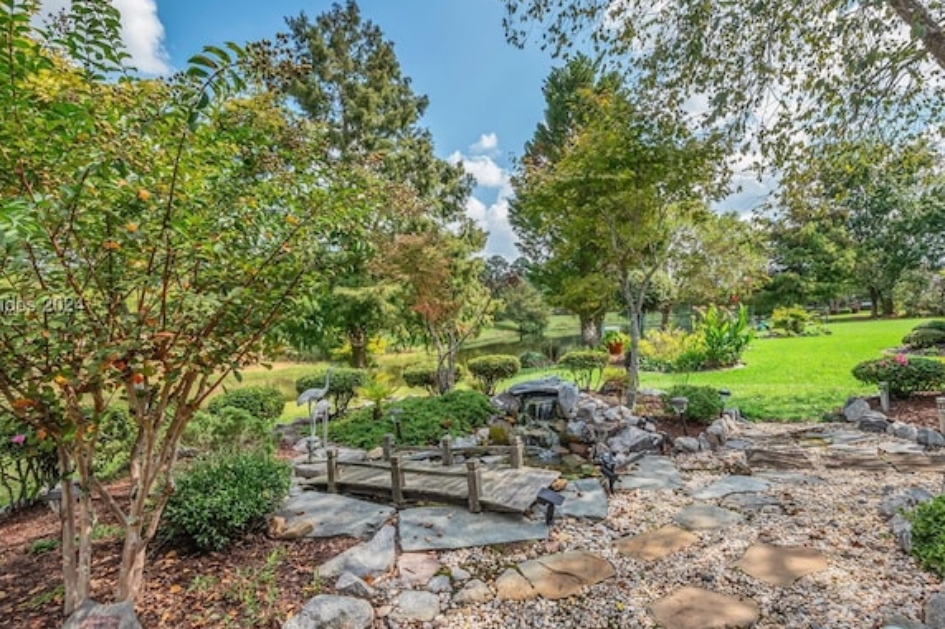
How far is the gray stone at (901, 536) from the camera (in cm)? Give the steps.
Opposite edges: (898, 513), (905, 552)
Physical size ≈ 27.7 cm
Size in pixels = √((905 - 898)² + (552 - 513)²) = 40 px
Focal length ≈ 450 px
Depth = focal length × physical size / size in pixels = 450 × 27.7 / 40 = 311.6 cm
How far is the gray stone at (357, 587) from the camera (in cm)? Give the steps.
Opposite edges: (334, 584), (374, 593)
Physical size ≈ 24.7 cm
Size in pixels = √((374 - 334)² + (593 - 584)²) = 41 px
Depth = focal length × physical size / size in pixels = 450 × 24.7 / 41 = 271.1 cm
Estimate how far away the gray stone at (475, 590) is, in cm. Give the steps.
Opposite edges: (453, 595), (492, 594)
Physical size ≈ 23.9 cm
Size in pixels = √((492 - 453)² + (595 - 594)²) = 39 px
Depth = focal length × physical size / size in pixels = 450 × 23.9 / 39 = 275.8 cm
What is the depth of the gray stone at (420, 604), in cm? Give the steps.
Opposite edges: (395, 605), (440, 605)
Physical size ≈ 26.5 cm
Size in pixels = 440 - 395 = 45 px
Depth = focal length × physical size / size in pixels = 450 × 26.5 / 45 = 265.0 cm
